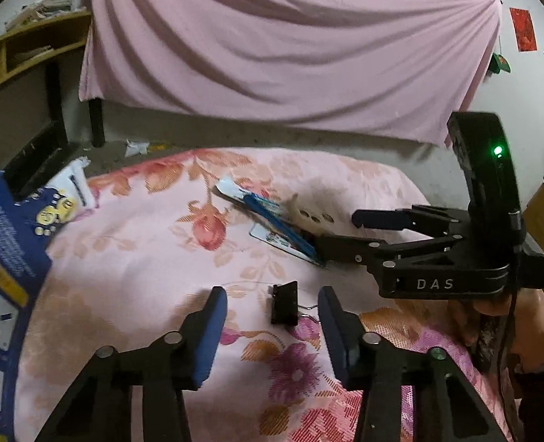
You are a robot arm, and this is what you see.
<question>how far behind the point at (363, 245), depth-wise, is the point at (304, 97)?</question>
<answer>about 712mm</answer>
<question>Give the depth of the point at (350, 426) relative to the camera.</question>
<answer>about 78mm</answer>
<question>Is it the case that the point at (117, 322) is closer to the camera than the point at (335, 275)?</question>
<answer>yes</answer>
